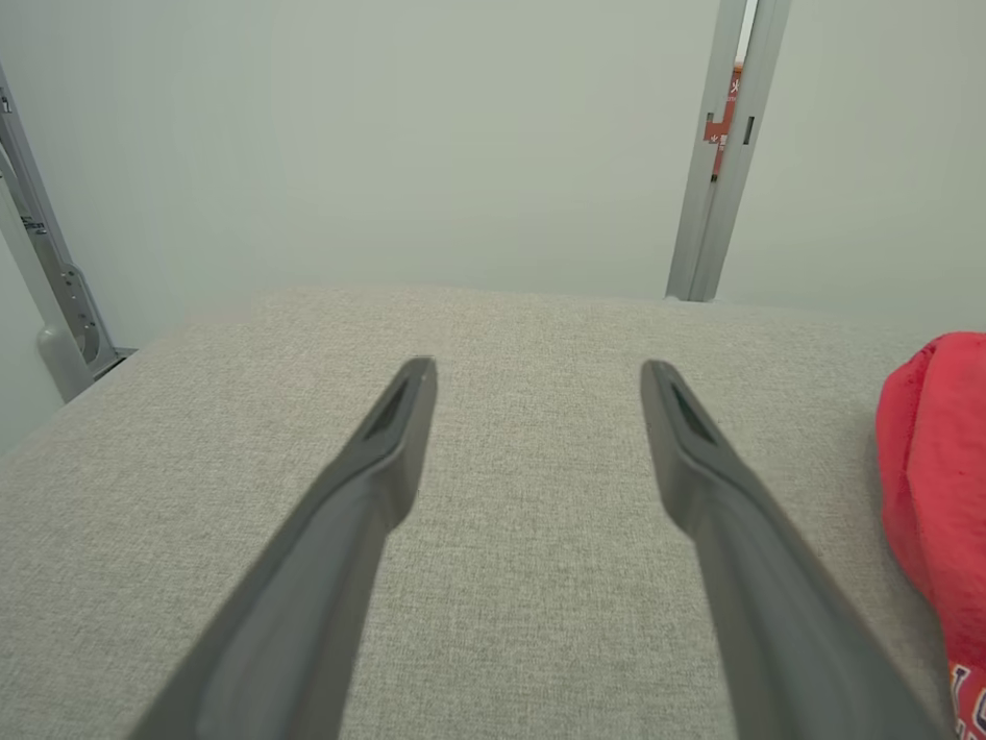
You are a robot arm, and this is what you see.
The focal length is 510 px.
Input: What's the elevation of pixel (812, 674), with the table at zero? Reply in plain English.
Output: Its height is 148 mm.
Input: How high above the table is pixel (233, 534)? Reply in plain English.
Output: Its height is 0 mm.
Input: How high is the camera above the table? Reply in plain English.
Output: The camera is at 204 mm.
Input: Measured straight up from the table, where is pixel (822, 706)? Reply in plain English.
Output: It's 148 mm up.
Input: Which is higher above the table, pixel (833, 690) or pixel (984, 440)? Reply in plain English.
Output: Pixel (833, 690) is higher.
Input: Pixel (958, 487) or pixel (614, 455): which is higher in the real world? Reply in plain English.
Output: Pixel (958, 487) is higher.
